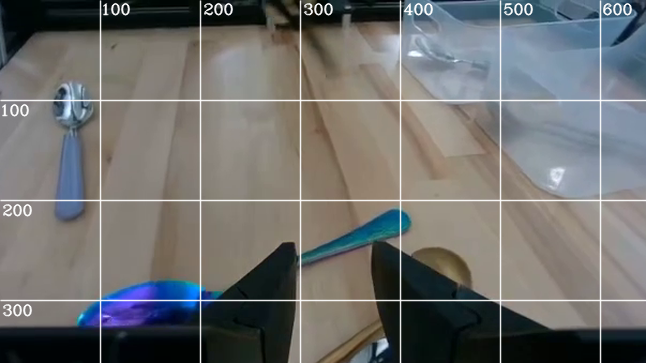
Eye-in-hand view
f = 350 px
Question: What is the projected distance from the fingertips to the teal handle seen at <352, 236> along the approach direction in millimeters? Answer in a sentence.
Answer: Moving straight along its axis, the tool tip reaches the level of the teal handle seen at <352, 236> after 116 mm.

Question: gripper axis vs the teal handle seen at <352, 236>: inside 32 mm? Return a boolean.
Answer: False

